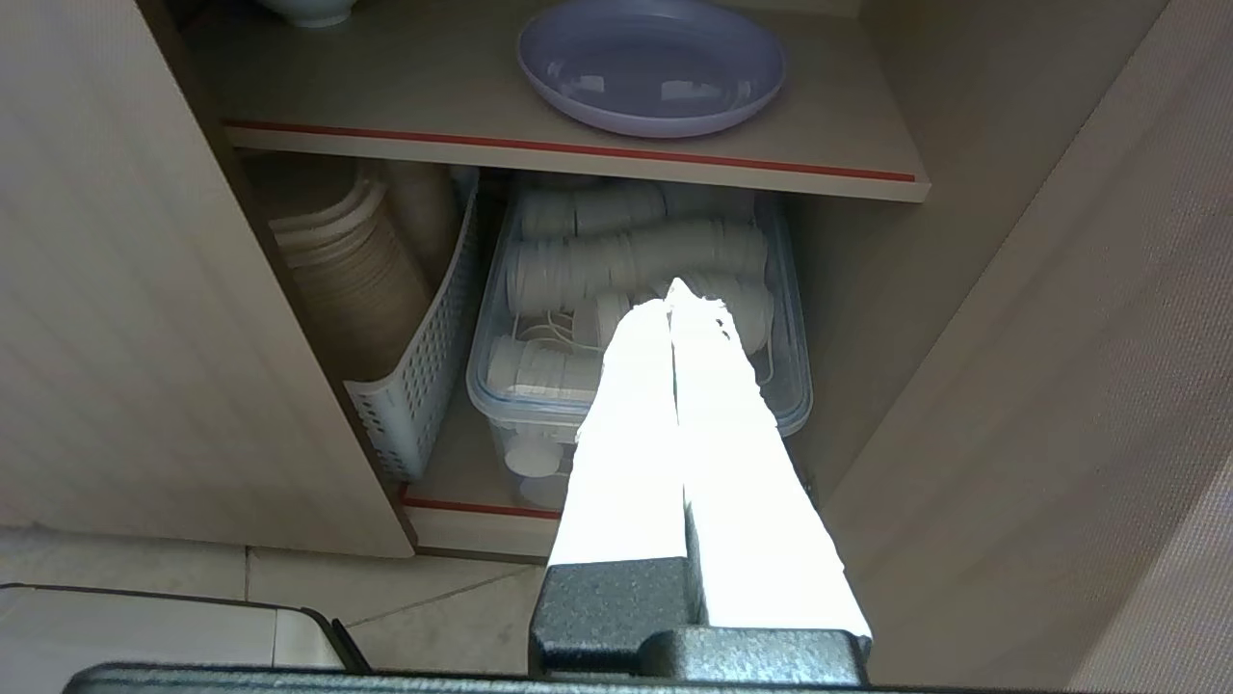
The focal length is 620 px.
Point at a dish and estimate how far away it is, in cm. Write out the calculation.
Location: (651, 65)
Opposite edges: (522, 69), (785, 69)
Span in the image = 785 - 522 = 263 px
Actual span ≈ 19.4 cm
Distance = focal length × actual span / span in the image = 620 × 19.4 / 263 = 45.7 cm
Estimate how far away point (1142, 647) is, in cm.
24.1
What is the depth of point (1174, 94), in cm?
22.6
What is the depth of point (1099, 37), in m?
0.26
